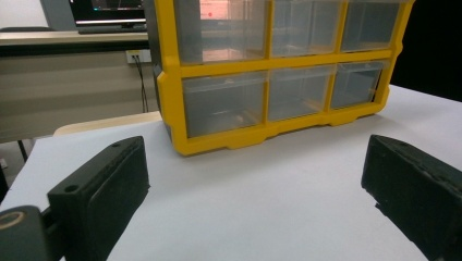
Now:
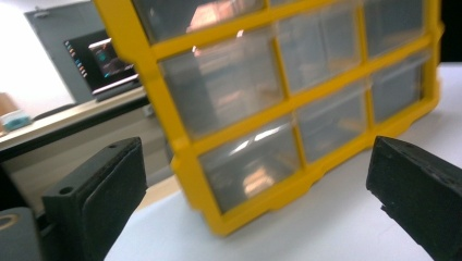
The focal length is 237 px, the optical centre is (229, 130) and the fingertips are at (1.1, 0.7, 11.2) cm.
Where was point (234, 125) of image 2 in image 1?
[218, 64]
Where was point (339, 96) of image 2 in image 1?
[308, 72]
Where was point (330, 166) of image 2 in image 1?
[284, 130]
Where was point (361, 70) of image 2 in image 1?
[331, 56]
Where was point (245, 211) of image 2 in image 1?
[207, 140]
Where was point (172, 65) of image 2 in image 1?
out of view
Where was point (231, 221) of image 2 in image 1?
[194, 143]
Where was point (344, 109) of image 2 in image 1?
[311, 89]
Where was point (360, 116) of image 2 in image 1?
[320, 99]
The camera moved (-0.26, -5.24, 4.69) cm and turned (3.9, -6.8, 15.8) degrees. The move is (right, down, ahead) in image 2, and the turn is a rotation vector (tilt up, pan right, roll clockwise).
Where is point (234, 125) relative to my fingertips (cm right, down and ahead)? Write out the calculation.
Same point in image 1: (218, 64)
Lens distortion: small
Corrected for the turn = (218, 64) rotated by (-3.9, 6.8, -15.8) degrees = (231, 83)
Parallax in y = 83 − 125 = -42 px
Pixels from centre = 83 − 130 = -47 px
Depth = (focal length × move down − pixels from centre × move ahead) / parallax = (237 × (-5.24) − (-47) × 4.69) / (-42) = (-1241.88 − (-220.43)) / (-42) = -1021.45 / (-42) = 24.3 cm
Right of the camera = (x − centre x) × depth / focal length = (234 − 229) × 24.3 / 237 = 0.5 cm
Down from the camera = (y − centre y) × depth / focal length = (125 − 130) × 24.3 / 237 = -0.5 cm
From the fingertips = (right, down, depth) − fingertips = (0.5, -0.5, 24.3) − (1.1, 0.7, 11.2) = (-0.6, -1.2, 13.1) cm
Between the fingers? no
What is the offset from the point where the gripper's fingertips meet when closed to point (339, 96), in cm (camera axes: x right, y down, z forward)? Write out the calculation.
Same point in image 1: (308, 72)
Lens distortion: small
Corrected for the turn = (308, 72) rotated by (-3.9, 6.8, -15.8) degrees = (321, 63)
Parallax in y = 63 − 96 = -33 px
Pixels from centre = 63 − 130 = -67 px
Depth = (focal length × move down − pixels from centre × move ahead) / parallax = (237 × (-5.24) − (-67) × 4.69) / (-33) = (-1241.88 − (-314.23)) / (-33) = -927.65 / (-33) = 28.1 cm
Right of the camera = (x − centre x) × depth / focal length = (339 − 229) × 28.1 / 237 = 13.0 cm
Down from the camera = (y − centre y) × depth / focal length = (96 − 130) × 28.1 / 237 = -4.0 cm
From the fingertips = (right, down, depth) − fingertips = (13.0, -4.0, 28.1) − (1.1, 0.7, 11.2) = (11.9, -4.7, 16.9) cm
Between the fingers? no
